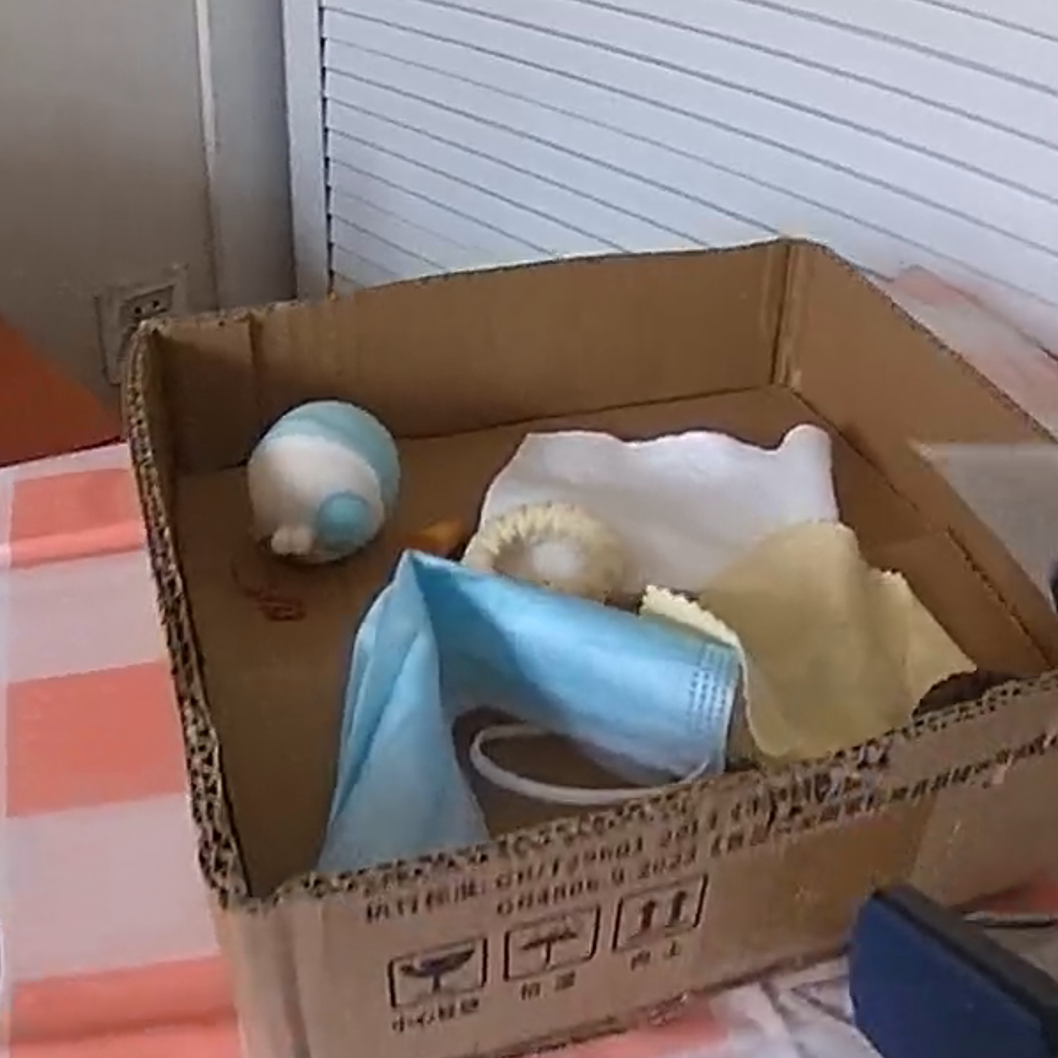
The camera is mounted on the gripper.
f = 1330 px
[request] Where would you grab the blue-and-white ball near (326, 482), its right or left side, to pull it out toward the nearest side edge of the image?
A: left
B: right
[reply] A
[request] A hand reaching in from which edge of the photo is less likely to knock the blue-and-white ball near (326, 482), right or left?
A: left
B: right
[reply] B
